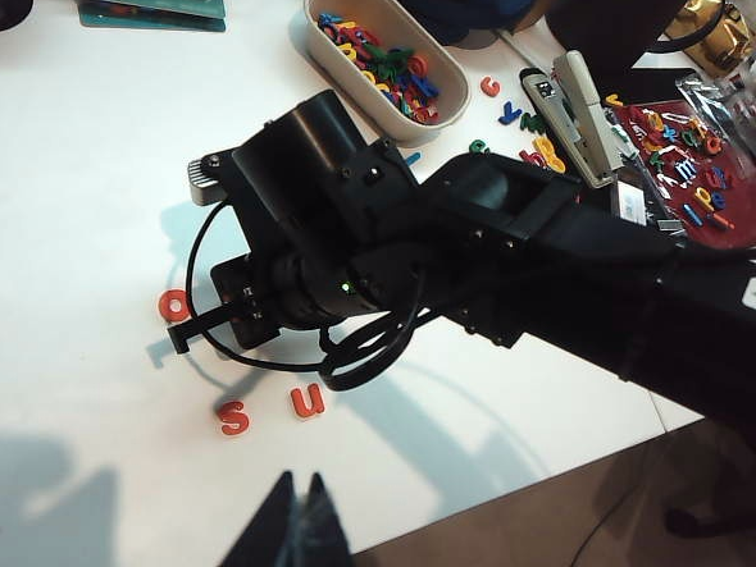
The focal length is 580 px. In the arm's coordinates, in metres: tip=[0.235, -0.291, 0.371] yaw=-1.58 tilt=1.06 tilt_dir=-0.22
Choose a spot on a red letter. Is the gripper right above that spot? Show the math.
Red letter: pixel (231, 414)
Spot straight below the gripper: (146, 563)
Gap right in the picture ≈ 0.039 m
Gap up in the picture ≈ 0.098 m
Picture right, in the arm's axes = (cos(yaw), sin(yaw)) = (cos(-1.58), sin(-1.58)) = (-0.009, -1.000)
Picture up, in the arm's axes = (-sin(yaw), cos(yaw)) = (1.000, -0.009)
Move = gap right × picture right + gap up × picture up = 0.039 × (-0.009, -1.000) + 0.098 × (1.000, -0.009) = (0.098, -0.040) m
Goal = tip + move = (0.235, -0.291) + (0.098, -0.040) = (0.333, -0.331) m
Length of the move = √(0.098² + (-0.040)²) = 0.106 m
Lined up (within 0.02 m)? 0.106 ≥ 0.02, so no
